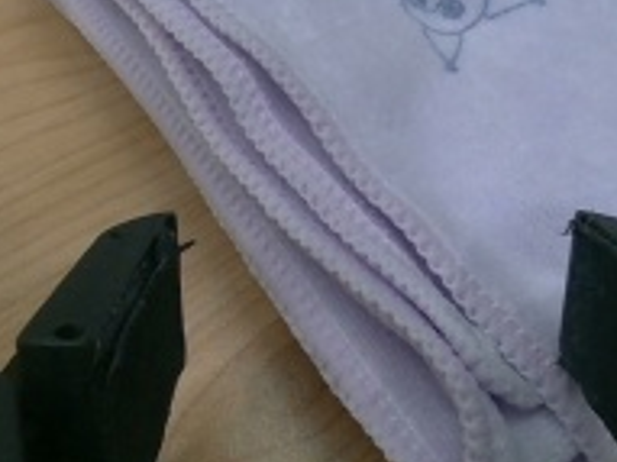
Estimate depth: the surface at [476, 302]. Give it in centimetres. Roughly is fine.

9

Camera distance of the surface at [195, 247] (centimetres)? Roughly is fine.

15

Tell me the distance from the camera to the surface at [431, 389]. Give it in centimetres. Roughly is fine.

9

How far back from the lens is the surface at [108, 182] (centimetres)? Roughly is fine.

15

